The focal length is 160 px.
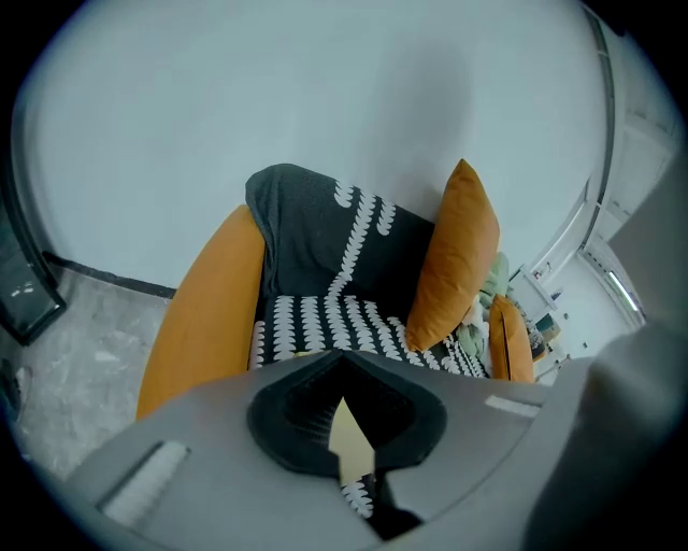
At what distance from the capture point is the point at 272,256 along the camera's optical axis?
313 mm

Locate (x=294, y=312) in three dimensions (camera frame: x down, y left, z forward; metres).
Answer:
(0.099, 0.117, 0.370)

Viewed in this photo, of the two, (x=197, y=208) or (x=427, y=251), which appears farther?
(x=427, y=251)

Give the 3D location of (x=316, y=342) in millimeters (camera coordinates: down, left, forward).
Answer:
(155, 57, 330)

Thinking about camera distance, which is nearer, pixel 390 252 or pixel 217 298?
pixel 217 298

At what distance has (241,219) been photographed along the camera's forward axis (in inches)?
10.60

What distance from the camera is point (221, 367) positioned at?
12.7 cm

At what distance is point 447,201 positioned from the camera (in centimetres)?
35.0

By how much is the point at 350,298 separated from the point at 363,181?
32.7 centimetres

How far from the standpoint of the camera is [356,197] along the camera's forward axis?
1.166 feet

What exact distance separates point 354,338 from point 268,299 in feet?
0.750

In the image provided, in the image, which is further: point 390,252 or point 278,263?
point 390,252

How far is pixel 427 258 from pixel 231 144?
556 mm

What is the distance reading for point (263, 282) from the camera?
1.089ft

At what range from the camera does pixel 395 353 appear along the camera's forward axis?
384mm

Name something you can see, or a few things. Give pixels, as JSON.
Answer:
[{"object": "book", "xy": [349, 434]}]

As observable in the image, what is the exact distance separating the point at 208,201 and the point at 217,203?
0.026 m

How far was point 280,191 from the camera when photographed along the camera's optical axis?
0.291 meters
